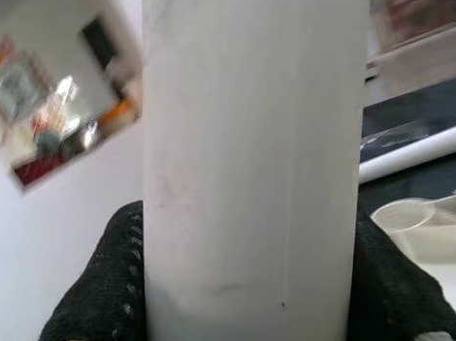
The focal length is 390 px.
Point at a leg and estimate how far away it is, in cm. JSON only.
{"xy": [256, 167], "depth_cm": 5.4}
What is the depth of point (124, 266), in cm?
6.5
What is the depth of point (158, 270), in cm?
6.1
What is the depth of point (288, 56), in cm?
5.4
